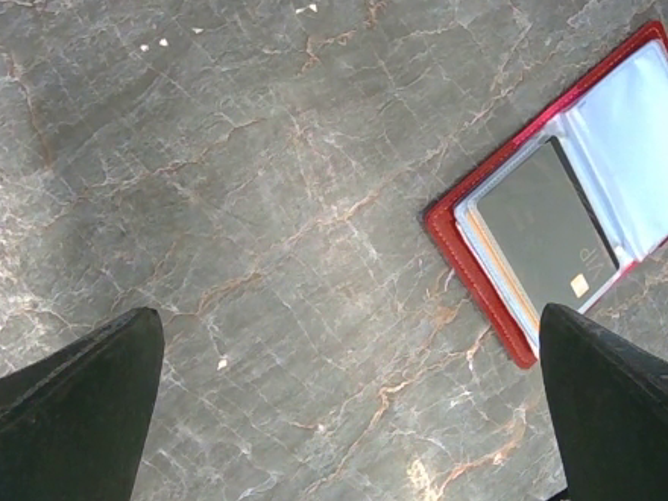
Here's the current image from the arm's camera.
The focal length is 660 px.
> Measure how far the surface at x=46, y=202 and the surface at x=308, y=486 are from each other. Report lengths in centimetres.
My estimate is 17.3 centimeters.
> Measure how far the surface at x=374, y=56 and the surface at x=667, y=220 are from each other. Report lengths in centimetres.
My estimate is 18.3 centimeters.
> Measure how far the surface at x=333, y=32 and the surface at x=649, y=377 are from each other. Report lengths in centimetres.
My estimate is 20.7 centimeters.
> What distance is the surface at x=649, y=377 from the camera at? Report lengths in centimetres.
Somewhere near 9.7 centimeters.
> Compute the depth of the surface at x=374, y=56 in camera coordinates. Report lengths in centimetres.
I'd estimate 27.5 centimeters.
